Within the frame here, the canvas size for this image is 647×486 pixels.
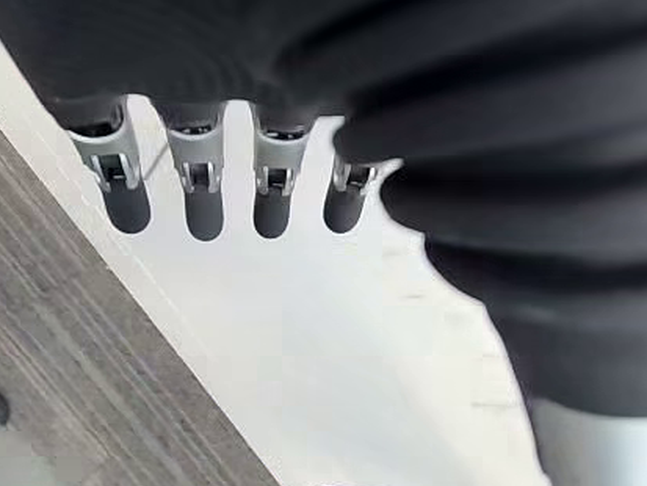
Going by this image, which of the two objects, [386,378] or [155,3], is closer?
[155,3]

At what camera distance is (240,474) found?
0.655 m

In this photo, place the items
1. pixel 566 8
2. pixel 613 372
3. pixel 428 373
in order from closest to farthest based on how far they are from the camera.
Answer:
pixel 566 8 < pixel 613 372 < pixel 428 373

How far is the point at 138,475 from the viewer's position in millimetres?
572

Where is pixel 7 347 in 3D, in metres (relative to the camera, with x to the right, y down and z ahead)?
(-0.352, 0.116, 0.510)

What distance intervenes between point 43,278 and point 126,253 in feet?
0.330

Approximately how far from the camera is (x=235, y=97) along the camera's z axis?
3.32 inches

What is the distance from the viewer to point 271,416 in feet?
1.973

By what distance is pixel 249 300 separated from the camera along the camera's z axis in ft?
1.472

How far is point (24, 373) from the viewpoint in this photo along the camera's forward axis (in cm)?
51.5

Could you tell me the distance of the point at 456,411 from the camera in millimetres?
357

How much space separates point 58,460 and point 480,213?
1.987 ft

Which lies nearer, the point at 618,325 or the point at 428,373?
the point at 618,325

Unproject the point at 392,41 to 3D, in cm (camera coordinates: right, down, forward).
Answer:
(0.8, -2.4, 5.8)

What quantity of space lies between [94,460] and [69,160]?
34.8 centimetres

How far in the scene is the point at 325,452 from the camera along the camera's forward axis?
0.577 meters

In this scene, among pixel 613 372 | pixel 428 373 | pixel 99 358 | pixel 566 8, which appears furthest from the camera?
pixel 99 358

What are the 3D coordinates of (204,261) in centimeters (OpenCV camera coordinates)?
(-11.6, 1.7, 45.9)

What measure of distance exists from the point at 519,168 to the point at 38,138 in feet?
1.919

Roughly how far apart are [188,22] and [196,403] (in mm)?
642

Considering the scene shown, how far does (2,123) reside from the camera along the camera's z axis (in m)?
0.543

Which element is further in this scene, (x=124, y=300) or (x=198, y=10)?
(x=124, y=300)

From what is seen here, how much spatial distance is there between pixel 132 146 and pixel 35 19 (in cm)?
7.6
